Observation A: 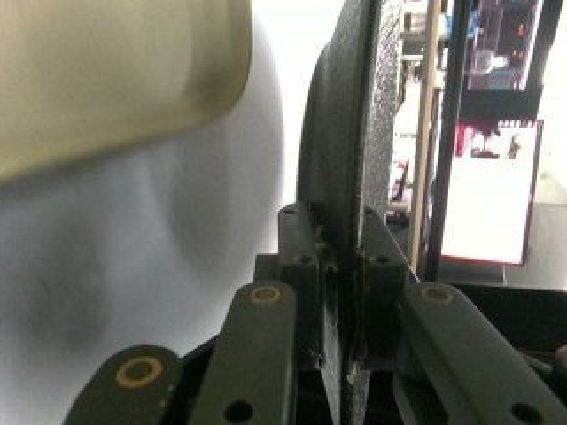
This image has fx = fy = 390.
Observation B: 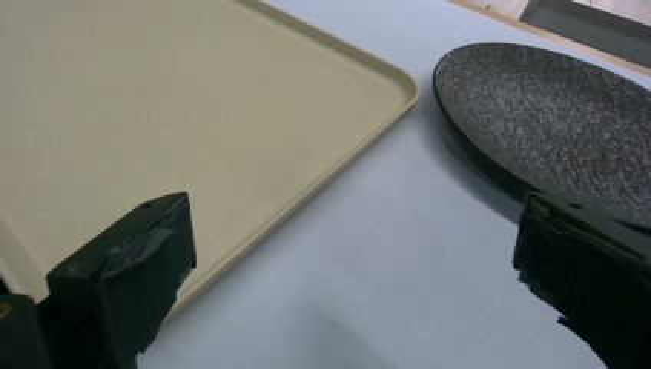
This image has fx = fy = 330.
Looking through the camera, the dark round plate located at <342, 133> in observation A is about 8.8 cm away.
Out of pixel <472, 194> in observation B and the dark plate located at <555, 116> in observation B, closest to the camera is pixel <472, 194> in observation B.
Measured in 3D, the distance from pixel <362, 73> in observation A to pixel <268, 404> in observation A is 6.6 cm.
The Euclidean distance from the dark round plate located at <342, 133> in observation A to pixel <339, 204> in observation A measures 1.6 cm.
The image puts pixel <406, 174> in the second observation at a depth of 21.1 cm.
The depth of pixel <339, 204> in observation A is 8.8 cm.
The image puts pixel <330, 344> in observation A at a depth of 8.7 cm.
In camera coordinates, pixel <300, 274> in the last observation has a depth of 15.7 cm.
